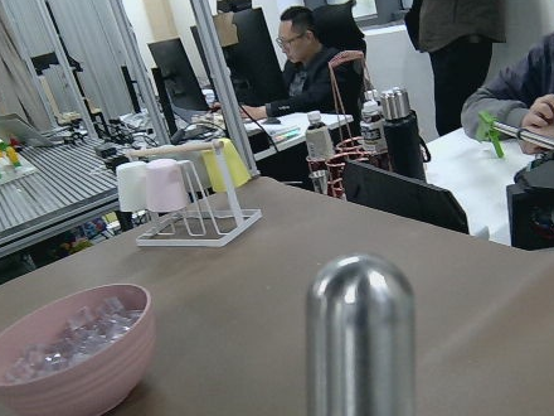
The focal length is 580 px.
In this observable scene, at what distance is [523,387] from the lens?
510 millimetres

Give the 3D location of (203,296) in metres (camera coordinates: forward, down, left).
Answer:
(0.876, 0.134, 0.110)

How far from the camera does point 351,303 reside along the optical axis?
0.10m

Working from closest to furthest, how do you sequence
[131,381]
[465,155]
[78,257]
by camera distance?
1. [131,381]
2. [78,257]
3. [465,155]

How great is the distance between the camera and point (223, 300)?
844 millimetres

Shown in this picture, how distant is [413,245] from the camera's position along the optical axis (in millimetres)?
840

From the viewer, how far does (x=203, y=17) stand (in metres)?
1.27

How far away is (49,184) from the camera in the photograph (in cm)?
223.8

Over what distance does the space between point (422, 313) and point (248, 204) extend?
2.037 ft

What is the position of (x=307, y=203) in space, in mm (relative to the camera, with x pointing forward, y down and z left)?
(1139, -8, -61)

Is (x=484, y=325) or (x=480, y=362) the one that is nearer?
(x=480, y=362)

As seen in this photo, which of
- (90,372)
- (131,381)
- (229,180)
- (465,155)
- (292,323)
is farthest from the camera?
(465,155)

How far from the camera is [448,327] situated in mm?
628

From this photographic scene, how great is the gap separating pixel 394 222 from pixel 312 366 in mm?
852

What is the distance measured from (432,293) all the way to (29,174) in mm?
2233

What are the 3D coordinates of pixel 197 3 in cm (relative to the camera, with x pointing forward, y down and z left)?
(126.6, -43.3, 16.8)

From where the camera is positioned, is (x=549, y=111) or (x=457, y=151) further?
(x=457, y=151)

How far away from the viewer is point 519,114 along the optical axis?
1396mm

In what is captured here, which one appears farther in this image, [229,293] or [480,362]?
[229,293]

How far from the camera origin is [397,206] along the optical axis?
3.326 feet

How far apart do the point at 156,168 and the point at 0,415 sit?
0.48 meters

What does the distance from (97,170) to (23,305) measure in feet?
4.04

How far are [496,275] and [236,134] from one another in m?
0.80
